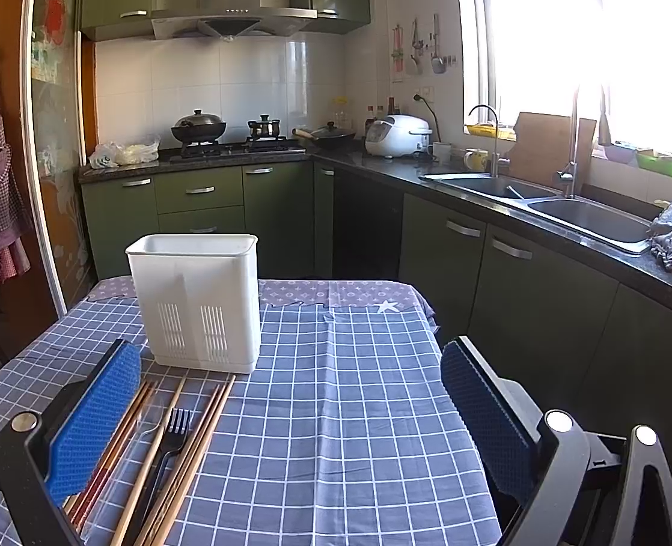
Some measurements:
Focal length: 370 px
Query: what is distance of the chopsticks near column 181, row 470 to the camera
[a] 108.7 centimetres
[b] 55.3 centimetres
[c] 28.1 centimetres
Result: c
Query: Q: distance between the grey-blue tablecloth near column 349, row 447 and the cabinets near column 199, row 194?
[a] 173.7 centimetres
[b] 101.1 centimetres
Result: a
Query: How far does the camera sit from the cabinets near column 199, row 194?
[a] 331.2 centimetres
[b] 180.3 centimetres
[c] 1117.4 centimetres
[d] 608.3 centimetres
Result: b
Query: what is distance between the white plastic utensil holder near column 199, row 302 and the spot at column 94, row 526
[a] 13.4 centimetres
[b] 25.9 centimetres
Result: b
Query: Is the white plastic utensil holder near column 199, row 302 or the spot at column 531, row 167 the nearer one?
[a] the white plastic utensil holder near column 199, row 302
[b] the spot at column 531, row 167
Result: a
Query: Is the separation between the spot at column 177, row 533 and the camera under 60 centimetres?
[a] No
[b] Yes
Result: b
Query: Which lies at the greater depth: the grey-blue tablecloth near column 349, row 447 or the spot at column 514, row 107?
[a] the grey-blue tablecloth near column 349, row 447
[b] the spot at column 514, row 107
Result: b
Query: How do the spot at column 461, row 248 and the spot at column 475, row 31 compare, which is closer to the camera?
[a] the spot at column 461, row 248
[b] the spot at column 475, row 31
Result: a
